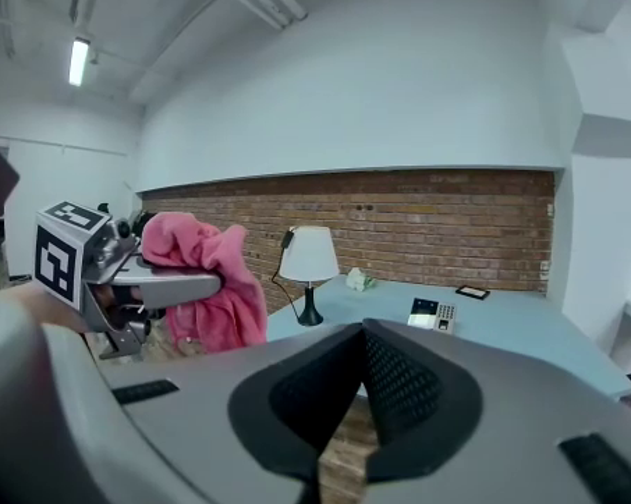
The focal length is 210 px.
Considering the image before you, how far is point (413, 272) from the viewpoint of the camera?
1.10 meters

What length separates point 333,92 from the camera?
103.7cm

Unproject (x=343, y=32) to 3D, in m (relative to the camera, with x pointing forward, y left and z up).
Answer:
(0.917, -0.094, 1.401)

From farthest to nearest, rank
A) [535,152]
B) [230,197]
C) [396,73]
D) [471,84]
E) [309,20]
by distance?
[230,197] > [309,20] > [396,73] > [471,84] > [535,152]

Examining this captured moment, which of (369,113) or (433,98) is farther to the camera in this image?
(369,113)

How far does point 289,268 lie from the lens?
713 millimetres

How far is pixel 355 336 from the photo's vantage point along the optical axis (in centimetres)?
10.6

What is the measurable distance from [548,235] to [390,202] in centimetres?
88.9

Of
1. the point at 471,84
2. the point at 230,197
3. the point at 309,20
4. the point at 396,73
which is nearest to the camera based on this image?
the point at 471,84

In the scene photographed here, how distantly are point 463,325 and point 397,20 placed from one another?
1.66 meters

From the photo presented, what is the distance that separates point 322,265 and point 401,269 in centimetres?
63.4

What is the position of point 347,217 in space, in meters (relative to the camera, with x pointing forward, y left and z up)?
(1.270, -0.193, 0.207)

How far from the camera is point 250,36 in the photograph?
1.37m

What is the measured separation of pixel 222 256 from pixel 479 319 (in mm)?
901

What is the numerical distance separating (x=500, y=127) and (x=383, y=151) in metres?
0.60

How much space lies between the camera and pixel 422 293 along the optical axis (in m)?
0.98

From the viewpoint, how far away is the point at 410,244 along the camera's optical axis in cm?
108.6

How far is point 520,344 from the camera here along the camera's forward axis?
0.48 metres

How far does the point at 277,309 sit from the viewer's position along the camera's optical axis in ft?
5.73

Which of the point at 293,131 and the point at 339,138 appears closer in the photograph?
the point at 339,138

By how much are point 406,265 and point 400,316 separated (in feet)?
1.35

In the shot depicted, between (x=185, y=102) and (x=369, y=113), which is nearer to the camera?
(x=369, y=113)

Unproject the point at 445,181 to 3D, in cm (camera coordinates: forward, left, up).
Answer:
(91.6, -67.1, 35.8)
